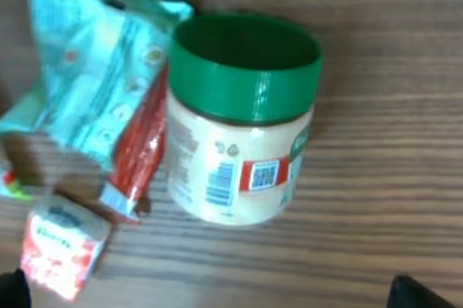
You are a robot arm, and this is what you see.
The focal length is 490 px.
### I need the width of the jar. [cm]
6.3cm

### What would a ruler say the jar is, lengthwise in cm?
9.9cm

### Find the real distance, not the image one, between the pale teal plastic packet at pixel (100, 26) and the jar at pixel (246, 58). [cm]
7.5cm

